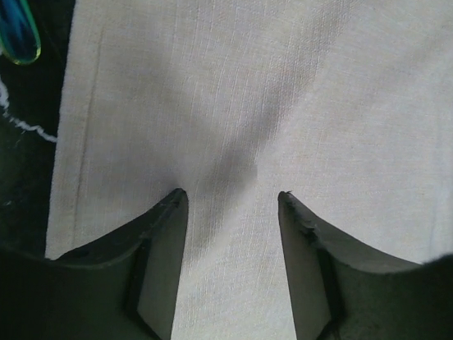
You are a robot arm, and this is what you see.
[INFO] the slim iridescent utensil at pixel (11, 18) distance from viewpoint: 101 mm
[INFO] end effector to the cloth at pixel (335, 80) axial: 66 mm
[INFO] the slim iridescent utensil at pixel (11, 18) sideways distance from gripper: 71 mm to the left
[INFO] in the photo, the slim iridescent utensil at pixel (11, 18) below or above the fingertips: above
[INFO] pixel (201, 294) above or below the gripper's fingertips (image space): below
